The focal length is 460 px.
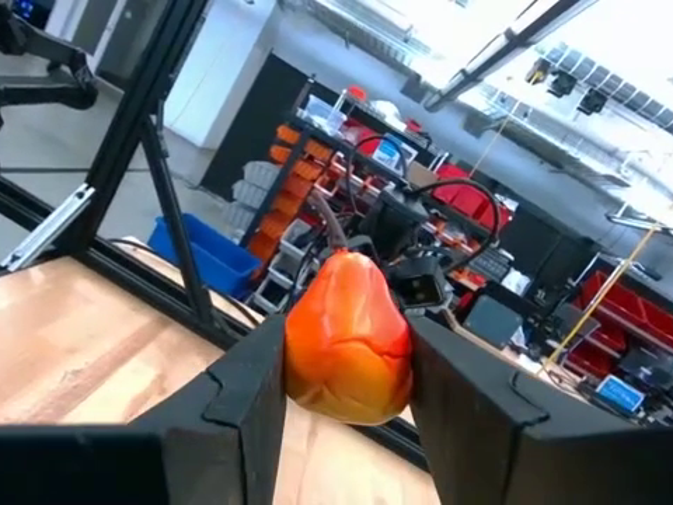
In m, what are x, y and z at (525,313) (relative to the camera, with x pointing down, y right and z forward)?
(0.292, 0.893, 2.236)

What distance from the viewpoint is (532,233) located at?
4765 mm

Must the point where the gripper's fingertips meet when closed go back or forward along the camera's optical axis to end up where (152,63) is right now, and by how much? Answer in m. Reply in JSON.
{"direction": "forward", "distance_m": 0.453}

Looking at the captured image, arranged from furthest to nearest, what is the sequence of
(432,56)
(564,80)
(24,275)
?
(432,56)
(564,80)
(24,275)

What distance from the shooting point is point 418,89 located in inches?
188.40

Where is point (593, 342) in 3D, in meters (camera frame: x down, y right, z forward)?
(0.853, 2.405, 4.439)

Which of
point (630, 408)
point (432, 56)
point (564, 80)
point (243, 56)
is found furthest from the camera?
point (243, 56)

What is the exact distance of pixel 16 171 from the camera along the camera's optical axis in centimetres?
277.7

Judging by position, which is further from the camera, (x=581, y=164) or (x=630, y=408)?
(x=581, y=164)

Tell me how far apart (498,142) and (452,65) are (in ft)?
3.22

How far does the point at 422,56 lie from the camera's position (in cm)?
452.2

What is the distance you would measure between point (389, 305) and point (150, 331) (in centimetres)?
54.9

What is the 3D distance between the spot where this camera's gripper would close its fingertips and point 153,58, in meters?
0.58

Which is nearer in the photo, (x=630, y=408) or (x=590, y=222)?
(x=630, y=408)

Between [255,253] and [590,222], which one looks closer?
[255,253]

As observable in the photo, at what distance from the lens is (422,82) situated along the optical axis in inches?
187.07

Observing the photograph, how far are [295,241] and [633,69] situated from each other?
2.93m

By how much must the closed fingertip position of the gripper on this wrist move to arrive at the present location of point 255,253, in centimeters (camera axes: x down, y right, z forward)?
(-1.4, -48.9, 257.4)

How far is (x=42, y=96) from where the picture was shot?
68.4cm

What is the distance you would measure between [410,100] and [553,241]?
6.733ft

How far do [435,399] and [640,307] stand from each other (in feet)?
17.75

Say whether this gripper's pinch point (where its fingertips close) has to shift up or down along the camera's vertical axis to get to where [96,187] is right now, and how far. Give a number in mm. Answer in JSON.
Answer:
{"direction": "up", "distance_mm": 110}

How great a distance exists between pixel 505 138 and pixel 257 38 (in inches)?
112.99

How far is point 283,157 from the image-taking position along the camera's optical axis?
265.7 cm

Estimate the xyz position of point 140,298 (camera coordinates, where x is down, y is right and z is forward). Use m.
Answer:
(0.066, -0.283, 0.630)

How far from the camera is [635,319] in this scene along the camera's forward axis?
4.51 metres

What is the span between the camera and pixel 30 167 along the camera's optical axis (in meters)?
2.91
